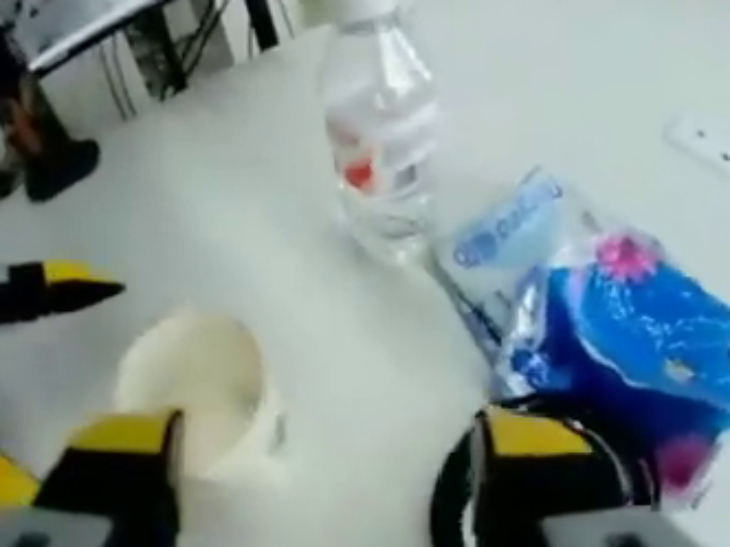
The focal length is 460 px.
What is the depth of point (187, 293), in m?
0.311
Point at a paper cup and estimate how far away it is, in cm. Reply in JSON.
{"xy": [198, 361], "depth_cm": 21.0}
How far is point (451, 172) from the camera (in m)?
0.343
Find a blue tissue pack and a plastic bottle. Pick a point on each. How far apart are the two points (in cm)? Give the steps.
Blue tissue pack: at (574, 304), depth ~ 19.6 cm
Plastic bottle: at (374, 75), depth ~ 20.7 cm
Gap across the image ~ 14.6 cm
Depth gap = 20.7 - 19.6 = 1.1 cm
Straight-line distance = sqrt(gap across the image**2 + depth gap**2) = sqrt(14.6**2 + 1.1**2) = 14.6 cm
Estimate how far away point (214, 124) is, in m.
0.471
